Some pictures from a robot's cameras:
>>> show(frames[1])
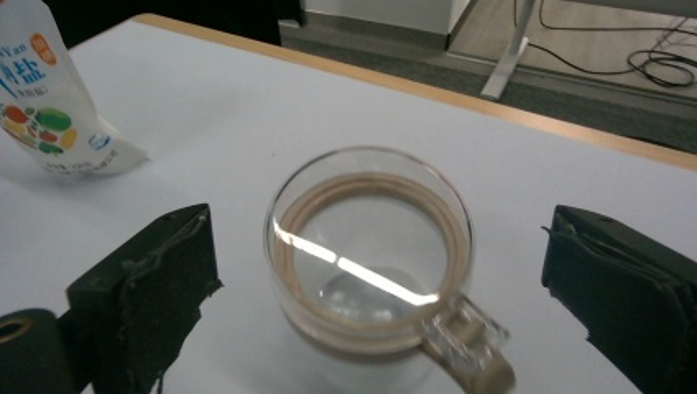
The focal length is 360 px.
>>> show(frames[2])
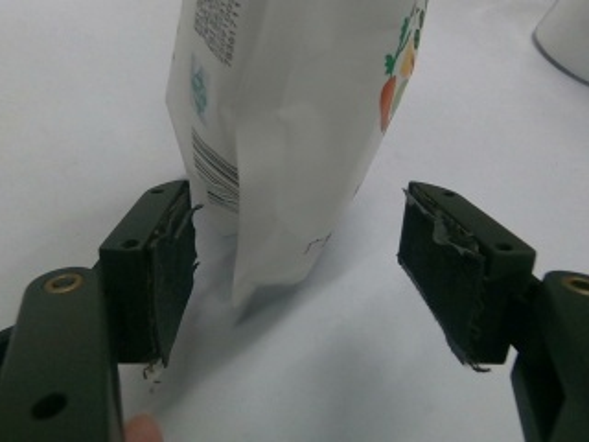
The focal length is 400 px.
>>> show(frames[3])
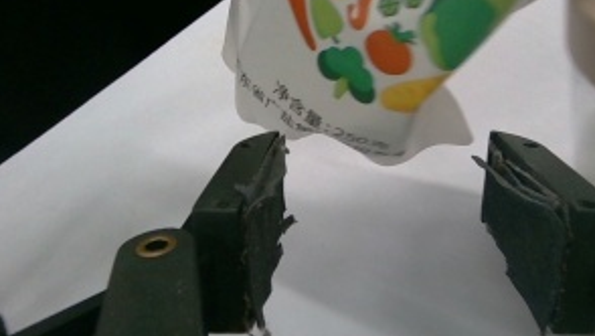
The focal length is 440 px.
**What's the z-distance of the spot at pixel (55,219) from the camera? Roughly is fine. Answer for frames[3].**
Seen from the camera, the spot at pixel (55,219) lies at a depth of 292 mm.

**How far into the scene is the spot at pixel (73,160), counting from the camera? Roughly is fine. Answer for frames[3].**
The estimated depth of the spot at pixel (73,160) from the camera is 340 mm.

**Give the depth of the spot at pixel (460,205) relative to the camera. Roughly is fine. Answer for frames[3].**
The camera sees the spot at pixel (460,205) at a depth of 170 mm.

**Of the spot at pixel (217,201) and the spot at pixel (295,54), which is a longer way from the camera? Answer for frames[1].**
Between the spot at pixel (217,201) and the spot at pixel (295,54), the object deeper in the scene is the spot at pixel (295,54).

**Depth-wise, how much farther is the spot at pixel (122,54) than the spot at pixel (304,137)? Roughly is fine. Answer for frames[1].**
The spot at pixel (122,54) sits deeper in the scene than the spot at pixel (304,137), by 110 mm.

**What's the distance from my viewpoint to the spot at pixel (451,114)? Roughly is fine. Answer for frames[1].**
The picture puts the spot at pixel (451,114) at a depth of 333 mm.

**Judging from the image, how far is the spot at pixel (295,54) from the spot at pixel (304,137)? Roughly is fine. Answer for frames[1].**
The direct distance between the spot at pixel (295,54) and the spot at pixel (304,137) works out to 175 mm.

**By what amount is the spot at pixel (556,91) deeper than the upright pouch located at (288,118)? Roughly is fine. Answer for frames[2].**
Relative to the upright pouch located at (288,118), the spot at pixel (556,91) is further back by 173 mm.

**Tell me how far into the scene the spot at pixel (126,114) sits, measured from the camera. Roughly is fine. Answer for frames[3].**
As far as I can tell, the spot at pixel (126,114) is 362 mm from the camera.

